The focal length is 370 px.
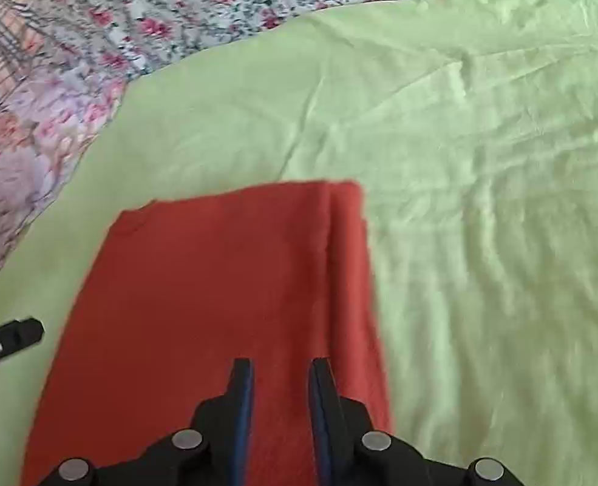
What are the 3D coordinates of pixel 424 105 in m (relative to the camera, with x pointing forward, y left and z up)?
(0.294, -0.108, 0.119)

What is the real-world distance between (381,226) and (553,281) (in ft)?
0.386

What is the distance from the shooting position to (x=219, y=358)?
0.584 ft

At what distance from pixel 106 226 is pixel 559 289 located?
1.391 feet

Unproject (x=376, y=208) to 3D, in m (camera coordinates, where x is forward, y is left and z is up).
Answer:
(0.256, -0.054, 0.024)

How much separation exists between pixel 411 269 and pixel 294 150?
6.36 inches

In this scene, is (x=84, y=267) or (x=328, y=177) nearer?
(x=328, y=177)

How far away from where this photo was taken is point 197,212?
27.1cm

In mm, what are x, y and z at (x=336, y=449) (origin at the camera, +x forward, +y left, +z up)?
(75, -9, -47)

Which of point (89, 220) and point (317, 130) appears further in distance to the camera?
point (89, 220)

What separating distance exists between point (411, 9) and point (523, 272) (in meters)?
0.322

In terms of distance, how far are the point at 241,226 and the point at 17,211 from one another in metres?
0.521

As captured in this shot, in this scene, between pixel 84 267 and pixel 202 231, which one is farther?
pixel 84 267

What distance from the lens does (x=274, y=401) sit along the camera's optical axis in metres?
0.152

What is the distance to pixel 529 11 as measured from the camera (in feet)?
0.919

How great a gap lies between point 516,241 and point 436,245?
0.171 ft

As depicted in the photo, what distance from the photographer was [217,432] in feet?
0.261

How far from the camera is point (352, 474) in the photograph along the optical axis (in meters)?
0.069

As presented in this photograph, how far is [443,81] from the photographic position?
295 millimetres

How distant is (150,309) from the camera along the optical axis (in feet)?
0.724

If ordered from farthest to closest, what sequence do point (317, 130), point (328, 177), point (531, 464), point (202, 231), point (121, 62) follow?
point (121, 62) → point (317, 130) → point (328, 177) → point (202, 231) → point (531, 464)

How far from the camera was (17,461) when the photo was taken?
0.217 meters

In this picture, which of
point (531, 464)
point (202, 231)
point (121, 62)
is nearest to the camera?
point (531, 464)
